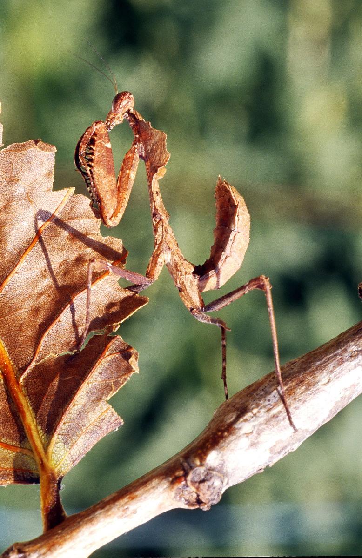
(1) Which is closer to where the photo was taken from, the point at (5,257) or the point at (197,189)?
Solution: the point at (5,257)
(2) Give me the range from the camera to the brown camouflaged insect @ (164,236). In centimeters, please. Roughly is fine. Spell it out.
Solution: ten centimetres
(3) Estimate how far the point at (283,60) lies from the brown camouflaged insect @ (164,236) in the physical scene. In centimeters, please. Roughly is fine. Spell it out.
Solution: three centimetres
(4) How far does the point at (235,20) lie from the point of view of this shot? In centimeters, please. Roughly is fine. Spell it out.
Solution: ten centimetres
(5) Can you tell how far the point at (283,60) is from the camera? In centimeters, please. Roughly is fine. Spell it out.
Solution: eleven centimetres
